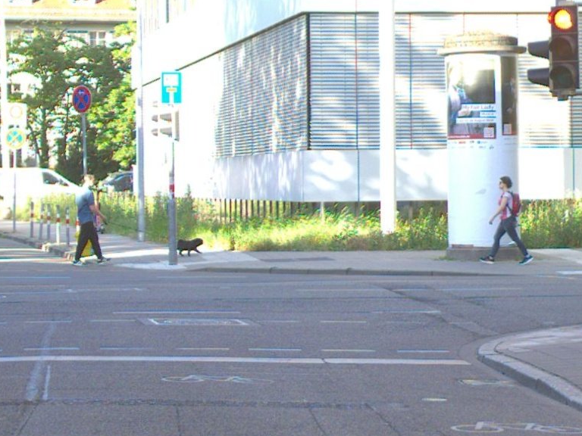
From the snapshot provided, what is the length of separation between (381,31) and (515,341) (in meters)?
33.0

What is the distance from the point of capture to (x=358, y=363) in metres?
23.1

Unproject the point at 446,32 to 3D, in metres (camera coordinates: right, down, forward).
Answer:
(3.55, -4.21, 59.06)

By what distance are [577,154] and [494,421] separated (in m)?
42.0

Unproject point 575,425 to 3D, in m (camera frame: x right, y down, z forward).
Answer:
(1.94, 1.41, 17.68)

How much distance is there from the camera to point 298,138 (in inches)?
2547

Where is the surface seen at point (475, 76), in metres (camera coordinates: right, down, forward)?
(3.42, -2.62, 48.09)

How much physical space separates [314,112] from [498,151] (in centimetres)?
1405

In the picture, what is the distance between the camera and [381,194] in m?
58.8

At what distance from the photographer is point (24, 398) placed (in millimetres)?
18801

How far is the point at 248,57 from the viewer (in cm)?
7465

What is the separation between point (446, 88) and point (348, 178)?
9.98 feet

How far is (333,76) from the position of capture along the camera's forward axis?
193 ft

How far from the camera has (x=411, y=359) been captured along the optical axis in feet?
78.1

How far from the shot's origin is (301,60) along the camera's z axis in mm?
63534

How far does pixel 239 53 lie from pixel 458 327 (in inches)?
1924

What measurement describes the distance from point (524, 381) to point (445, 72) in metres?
37.6

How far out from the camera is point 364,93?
58872mm
